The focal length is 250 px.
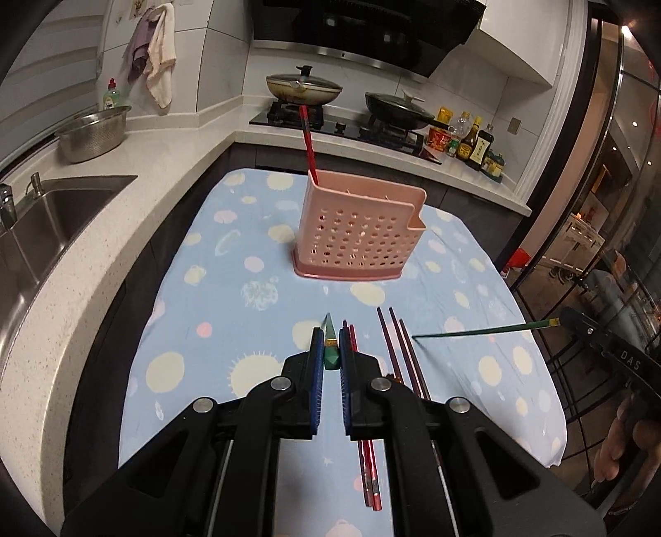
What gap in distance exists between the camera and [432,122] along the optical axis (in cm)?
77.0

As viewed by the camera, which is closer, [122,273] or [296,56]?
[122,273]

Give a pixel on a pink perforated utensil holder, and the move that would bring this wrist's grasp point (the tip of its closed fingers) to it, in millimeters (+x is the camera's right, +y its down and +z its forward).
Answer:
[360,236], offset (39, -78, 210)

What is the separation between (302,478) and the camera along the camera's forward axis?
18.1cm

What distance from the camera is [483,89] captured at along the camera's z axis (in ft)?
3.34

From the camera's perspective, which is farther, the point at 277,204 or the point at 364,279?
the point at 277,204

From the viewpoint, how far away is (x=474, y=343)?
0.36m

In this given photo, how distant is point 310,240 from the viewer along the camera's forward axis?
0.34 m

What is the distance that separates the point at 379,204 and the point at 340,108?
3.701 ft

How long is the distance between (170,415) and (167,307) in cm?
13.9

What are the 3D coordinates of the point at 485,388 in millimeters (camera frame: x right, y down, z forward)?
(228, 179, 295)

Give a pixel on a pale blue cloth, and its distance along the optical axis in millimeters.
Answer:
[231, 298], 314 millimeters

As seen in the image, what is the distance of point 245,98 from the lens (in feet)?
3.45

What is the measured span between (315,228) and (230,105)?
0.97 m

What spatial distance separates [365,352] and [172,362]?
0.767 feet

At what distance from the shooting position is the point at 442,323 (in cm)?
37.3

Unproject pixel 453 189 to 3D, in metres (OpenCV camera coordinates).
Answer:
(0.479, -0.309, 0.879)

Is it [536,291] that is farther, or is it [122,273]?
[536,291]

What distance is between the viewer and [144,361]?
0.22 meters
